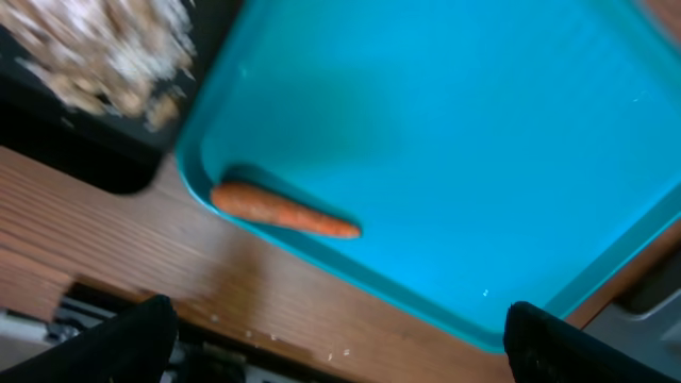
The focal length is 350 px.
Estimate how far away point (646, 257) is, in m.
0.362
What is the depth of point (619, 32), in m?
0.259
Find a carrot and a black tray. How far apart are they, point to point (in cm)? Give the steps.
Carrot: pixel (239, 198), depth ~ 26.1 cm
Black tray: pixel (102, 148), depth ~ 26.2 cm
Difference across the image ~ 11.3 cm
Depth difference = 26.2 - 26.1 = 0.1 cm
Distance = sqrt(difference across the image**2 + depth difference**2) = sqrt(11.3**2 + 0.1**2) = 11.3 cm
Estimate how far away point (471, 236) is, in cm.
32.7
